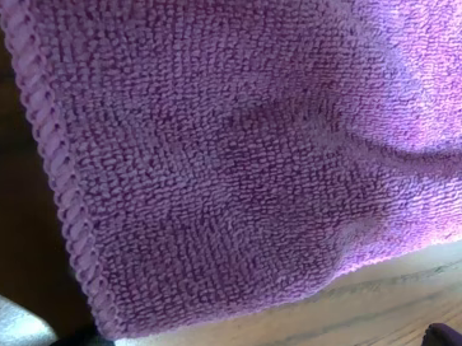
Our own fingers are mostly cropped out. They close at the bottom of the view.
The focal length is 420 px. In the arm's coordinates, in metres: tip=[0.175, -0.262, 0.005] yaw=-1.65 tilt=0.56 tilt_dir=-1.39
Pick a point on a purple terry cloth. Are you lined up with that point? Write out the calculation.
Purple terry cloth: pixel (304, 120)
Going straight down, the gripper lands at: (244, 328)
Offset right in the picture ≈ 0.020 m
Offset up in the picture ≈ 0.048 m
Picture right, in the arm's axes = (cos(yaw), sin(yaw)) = (cos(-1.65), sin(-1.65)) = (-0.079, -0.997)
Picture up, in the arm's axes = (-sin(yaw), cos(yaw)) = (0.997, -0.079)
Move = offset right × picture right + offset up × picture up = 0.020 × (-0.079, -0.997) + 0.048 × (0.997, -0.079) = (0.046, -0.024) m
Goal = tip + move = (0.175, -0.262) + (0.046, -0.024) = (0.221, -0.286) m
Distance to move = √(0.046² + (-0.024)²) = 0.052 m
Lined up (within 0.02 m)? 0.052 ≥ 0.02, so no
